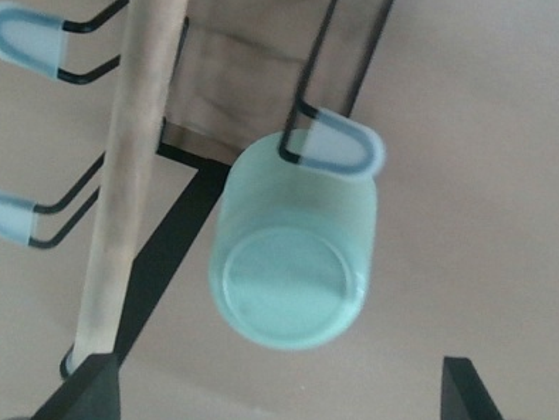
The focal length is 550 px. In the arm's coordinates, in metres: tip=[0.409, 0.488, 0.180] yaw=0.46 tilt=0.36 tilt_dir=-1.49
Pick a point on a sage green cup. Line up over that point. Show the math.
Sage green cup: pixel (291, 258)
Going straight down, the gripper lands at: (302, 304)
Error right in the image ≈ -0.004 m
Error up in the image ≈ 0.017 m
Image right, in the arm's axes = (cos(yaw), sin(yaw)) = (cos(0.46), sin(0.46)) = (0.896, 0.444)
Image up, in the arm's axes = (-sin(yaw), cos(yaw)) = (-0.444, 0.896)
Move = error right * image right + error up * image up = -0.004 * (0.896, 0.444) + 0.017 * (-0.444, 0.896) = (-0.011, 0.013) m
Target = tip + move = (0.409, 0.488) + (-0.011, 0.013) = (0.398, 0.501) m
Distance to move = sqrt((-0.011)^2 + 0.013^2) = 0.017 m
Lined up before moving (within 0.02 m)? 0.017 < 0.02, so yes
